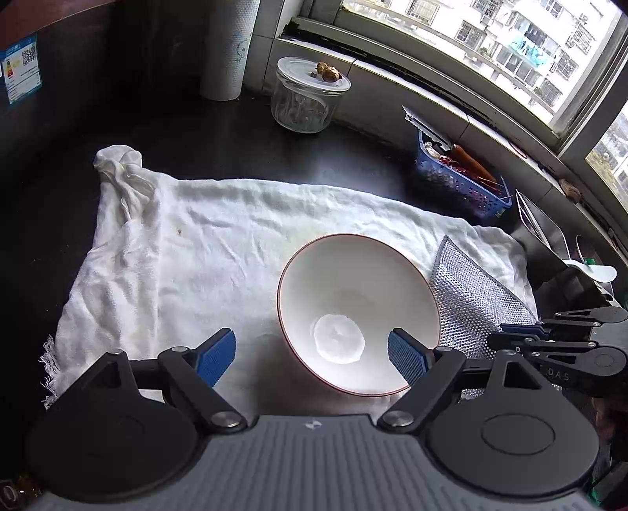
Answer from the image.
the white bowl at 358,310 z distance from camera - 22.5 cm
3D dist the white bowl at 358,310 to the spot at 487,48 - 52.2 cm
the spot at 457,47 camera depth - 37.3 cm
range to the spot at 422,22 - 35.9 cm
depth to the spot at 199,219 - 26.0 cm
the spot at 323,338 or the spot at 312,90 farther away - the spot at 312,90
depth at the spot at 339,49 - 38.8 cm
